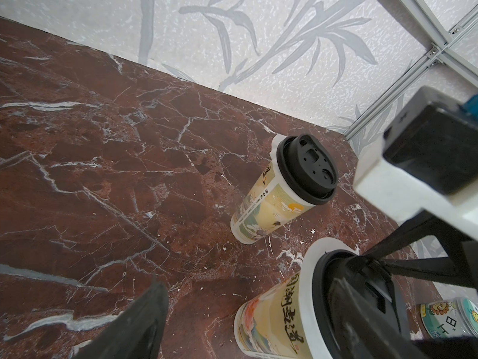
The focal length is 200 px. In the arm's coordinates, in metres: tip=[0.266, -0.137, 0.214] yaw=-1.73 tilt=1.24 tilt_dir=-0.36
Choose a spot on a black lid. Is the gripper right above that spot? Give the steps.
Black lid: pixel (307, 169)
Spot straight below the gripper: (162, 336)
Offset right in the picture: about 0.084 m
Offset up in the picture: about 0.128 m
Picture right, in the arm's axes = (cos(yaw), sin(yaw)) = (cos(-1.73), sin(-1.73)) = (-0.159, -0.987)
Picture up, in the arm's axes = (-sin(yaw), cos(yaw)) = (0.987, -0.159)
Move = offset right * picture right + offset up * picture up = 0.084 * (-0.159, -0.987) + 0.128 * (0.987, -0.159) = (0.113, -0.103) m
Goal = tip + move = (0.266, -0.137) + (0.113, -0.103) = (0.379, -0.240) m
Length of the move = sqrt(0.113^2 + (-0.103)^2) = 0.153 m
Lined up (within 0.02 m)? 0.153 >= 0.02, so no
